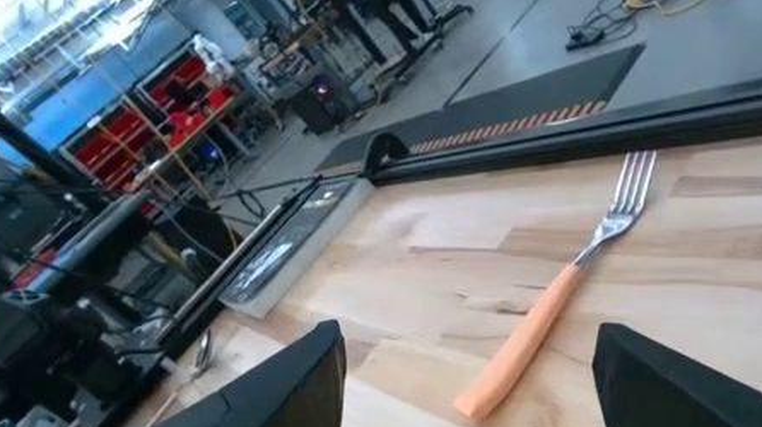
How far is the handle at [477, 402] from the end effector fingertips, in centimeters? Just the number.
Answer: 19.6
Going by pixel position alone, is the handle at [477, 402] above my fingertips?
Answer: no
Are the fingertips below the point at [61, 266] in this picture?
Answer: yes
